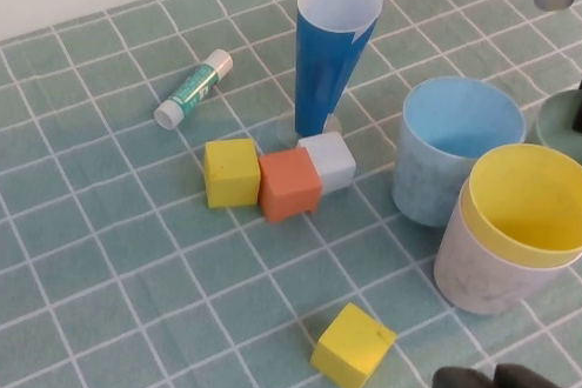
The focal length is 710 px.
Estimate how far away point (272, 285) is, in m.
0.490
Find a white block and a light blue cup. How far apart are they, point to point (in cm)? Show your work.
White block: at (333, 159), depth ≈ 51.3 cm
Light blue cup: at (455, 118), depth ≈ 50.2 cm
Offset across the image ≈ 8.7 cm
Depth offset = 51.3 − 50.2 = 1.1 cm
Total distance = √(offset across the image² + depth offset²) = √(8.7² + 1.1²) = 8.8 cm
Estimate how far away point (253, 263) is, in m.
0.498
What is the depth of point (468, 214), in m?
0.421
